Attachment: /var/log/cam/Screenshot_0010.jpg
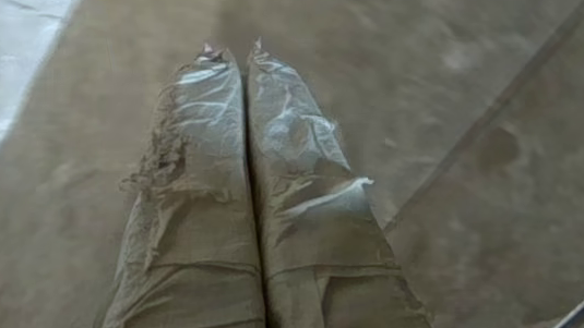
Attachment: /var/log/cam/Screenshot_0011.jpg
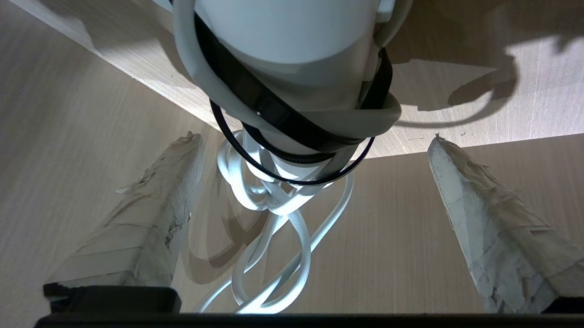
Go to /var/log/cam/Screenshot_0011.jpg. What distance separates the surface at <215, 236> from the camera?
7.0 inches.

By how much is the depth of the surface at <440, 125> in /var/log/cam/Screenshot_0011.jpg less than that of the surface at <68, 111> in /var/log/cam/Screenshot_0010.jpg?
19.2 inches.

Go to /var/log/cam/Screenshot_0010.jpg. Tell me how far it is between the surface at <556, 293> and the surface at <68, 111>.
18.7 inches.

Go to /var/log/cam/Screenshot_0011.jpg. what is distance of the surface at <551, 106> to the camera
5.2 inches.

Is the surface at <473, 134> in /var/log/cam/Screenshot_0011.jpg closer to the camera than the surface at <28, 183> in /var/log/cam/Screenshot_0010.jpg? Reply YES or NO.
YES.

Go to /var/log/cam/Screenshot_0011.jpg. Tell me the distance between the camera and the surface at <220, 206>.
7.1 inches.

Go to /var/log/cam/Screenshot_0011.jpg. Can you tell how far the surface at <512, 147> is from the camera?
6.3 inches.

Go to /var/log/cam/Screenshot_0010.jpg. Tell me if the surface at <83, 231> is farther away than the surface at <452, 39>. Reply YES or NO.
YES.

